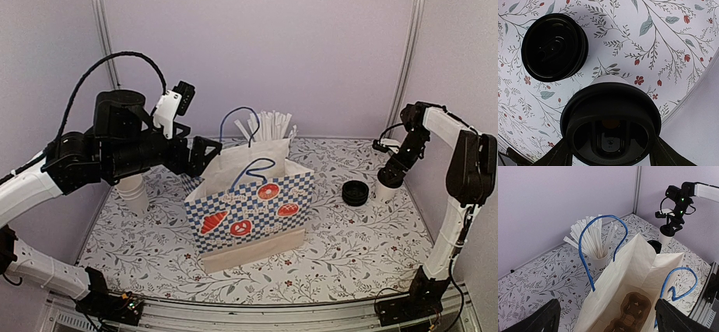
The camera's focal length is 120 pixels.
Query: Check whether the distance from the camera to the brown cup carrier at (632, 311) exceeds 82 centimeters.
A. No B. Yes
Result: A.
Query: Check whether the distance from the camera to the surface at (602, 280) exceeds 10 centimeters.
A. No B. Yes
Result: B.
Query: Check whether the distance from the camera to the bag at (636, 266) exceeds 88 centimeters.
A. No B. Yes
Result: A.
